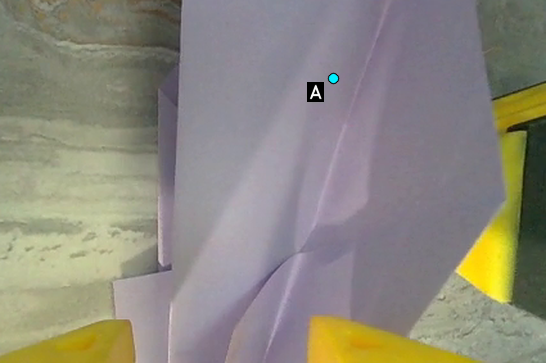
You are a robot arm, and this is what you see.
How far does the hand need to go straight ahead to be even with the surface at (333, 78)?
Around 56 mm forward.

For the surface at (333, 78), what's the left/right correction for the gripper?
Roughly 29 mm right.

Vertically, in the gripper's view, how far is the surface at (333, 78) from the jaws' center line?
Roughly 34 mm up.

